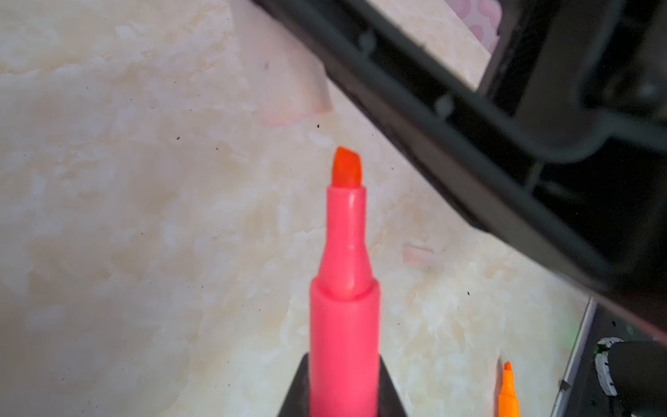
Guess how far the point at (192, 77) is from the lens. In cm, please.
26.9 cm

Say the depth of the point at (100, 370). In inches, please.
7.1 in

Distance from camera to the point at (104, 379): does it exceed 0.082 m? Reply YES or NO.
YES

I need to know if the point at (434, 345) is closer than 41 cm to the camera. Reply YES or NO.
YES

